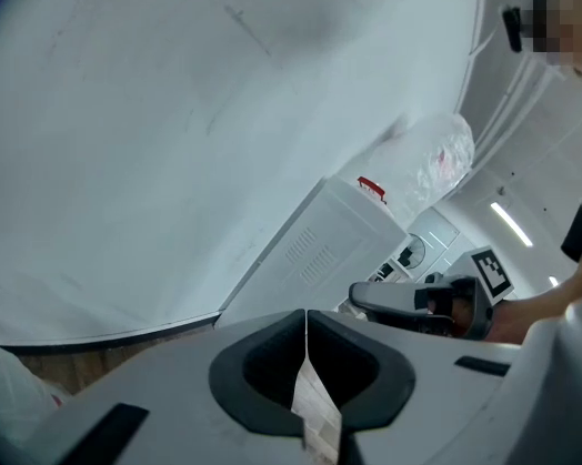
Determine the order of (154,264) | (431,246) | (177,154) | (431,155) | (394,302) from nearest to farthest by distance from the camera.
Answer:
1. (394,302)
2. (177,154)
3. (154,264)
4. (431,155)
5. (431,246)

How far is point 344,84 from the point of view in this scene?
0.925ft

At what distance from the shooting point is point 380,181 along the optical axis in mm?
458

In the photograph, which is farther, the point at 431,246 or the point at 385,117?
the point at 431,246

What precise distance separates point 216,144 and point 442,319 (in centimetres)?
37.7

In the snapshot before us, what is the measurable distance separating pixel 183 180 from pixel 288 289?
41.4 cm

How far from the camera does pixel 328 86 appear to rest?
0.875 ft

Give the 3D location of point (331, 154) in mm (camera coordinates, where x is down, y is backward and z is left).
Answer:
(-220, -437, -112)

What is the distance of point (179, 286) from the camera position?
0.41m

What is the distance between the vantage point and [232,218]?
0.38m

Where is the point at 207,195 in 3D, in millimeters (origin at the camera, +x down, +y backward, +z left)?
(-69, -296, 158)

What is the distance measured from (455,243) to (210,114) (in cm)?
416.5

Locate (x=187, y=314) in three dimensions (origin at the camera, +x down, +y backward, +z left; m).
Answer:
(0.299, -0.530, 0.383)

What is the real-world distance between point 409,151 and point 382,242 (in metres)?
0.32

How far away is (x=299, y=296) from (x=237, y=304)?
0.28 m

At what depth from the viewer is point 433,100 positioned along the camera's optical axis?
55.0 centimetres

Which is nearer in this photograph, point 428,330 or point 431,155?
point 428,330

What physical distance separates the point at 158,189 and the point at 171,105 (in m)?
0.13

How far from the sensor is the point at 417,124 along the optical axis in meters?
0.46

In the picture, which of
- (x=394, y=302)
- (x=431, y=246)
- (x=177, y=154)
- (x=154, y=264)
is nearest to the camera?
(x=394, y=302)

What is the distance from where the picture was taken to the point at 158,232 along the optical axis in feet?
0.89

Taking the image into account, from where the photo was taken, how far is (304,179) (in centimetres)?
44.5

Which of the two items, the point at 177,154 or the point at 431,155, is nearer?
the point at 177,154
